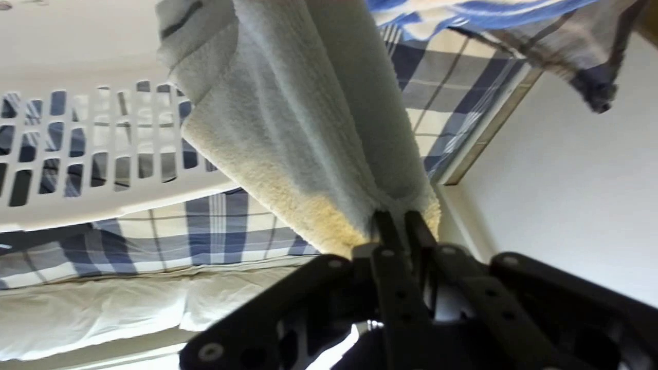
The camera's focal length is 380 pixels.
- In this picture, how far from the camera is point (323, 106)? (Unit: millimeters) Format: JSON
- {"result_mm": 162}
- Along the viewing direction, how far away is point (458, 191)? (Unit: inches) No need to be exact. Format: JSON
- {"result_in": 73}
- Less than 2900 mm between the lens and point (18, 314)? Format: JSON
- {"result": true}
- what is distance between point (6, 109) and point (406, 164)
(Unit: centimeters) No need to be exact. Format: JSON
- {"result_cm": 73}
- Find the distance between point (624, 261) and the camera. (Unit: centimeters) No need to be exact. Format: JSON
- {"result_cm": 121}
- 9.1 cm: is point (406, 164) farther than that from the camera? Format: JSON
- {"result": true}
